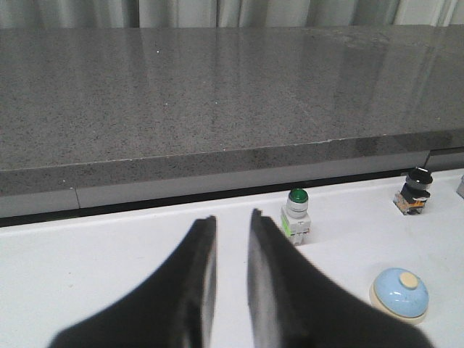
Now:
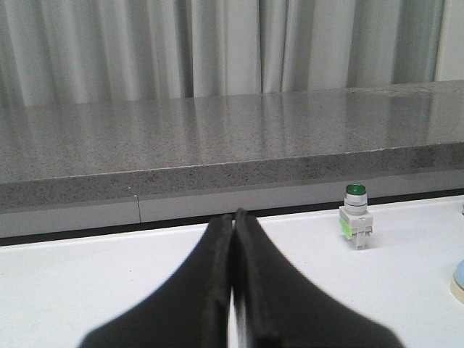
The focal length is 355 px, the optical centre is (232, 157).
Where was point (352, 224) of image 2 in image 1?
[291, 227]
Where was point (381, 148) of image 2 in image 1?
[329, 140]
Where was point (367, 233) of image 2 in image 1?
[304, 232]
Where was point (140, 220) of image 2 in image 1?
[77, 206]
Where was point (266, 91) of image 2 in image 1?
[222, 25]
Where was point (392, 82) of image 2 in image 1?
[354, 21]
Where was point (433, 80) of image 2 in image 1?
[394, 21]
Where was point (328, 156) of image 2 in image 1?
[277, 148]
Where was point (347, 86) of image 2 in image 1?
[308, 23]
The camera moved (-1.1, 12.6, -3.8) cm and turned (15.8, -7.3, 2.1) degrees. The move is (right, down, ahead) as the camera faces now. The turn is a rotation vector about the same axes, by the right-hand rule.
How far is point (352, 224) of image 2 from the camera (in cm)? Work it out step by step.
Same point in image 1: (291, 227)
Lens distortion: small
Without the rotation = (291, 227) rotated by (-15.8, 7.3, -2.1) degrees = (353, 338)
Parallax in y = 338 - 224 = 114 px
Pixels from centre = 338 - 157 = 181 px
Depth = (focal length * move down - pixels from centre * move ahead) / parallax = (355 * 12.6 - 181 * (-3.8)) / 114 = (4473 - (-687.8)) / 114 = 5160.8 / 114 = 45.3 cm
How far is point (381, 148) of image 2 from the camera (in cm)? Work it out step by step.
Same point in image 1: (329, 140)
Lens distortion: small
Without the rotation = (329, 140) rotated by (-15.8, 7.3, -2.1) degrees = (384, 236)
Parallax in y = 236 - 148 = 88 px
Pixels from centre = 236 - 157 = 79 px
Depth = (focal length * move down - pixels from centre * move ahead) / parallax = (355 * 12.6 - 79 * (-3.8)) / 88 = (4473 - (-300.2)) / 88 = 4773.2 / 88 = 54.2 cm
